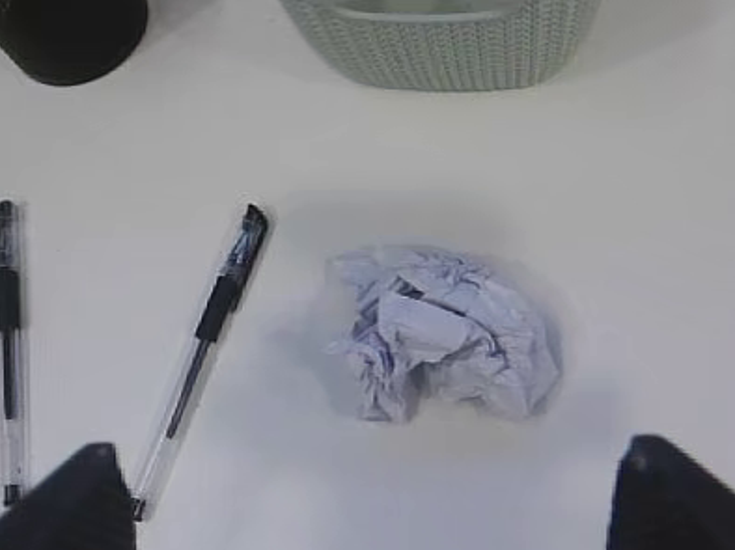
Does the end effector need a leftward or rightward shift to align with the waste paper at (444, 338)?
right

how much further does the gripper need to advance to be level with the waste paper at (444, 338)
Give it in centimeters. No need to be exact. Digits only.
21

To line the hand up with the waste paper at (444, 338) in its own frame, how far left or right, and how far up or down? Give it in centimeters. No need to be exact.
right by 4, then down by 10

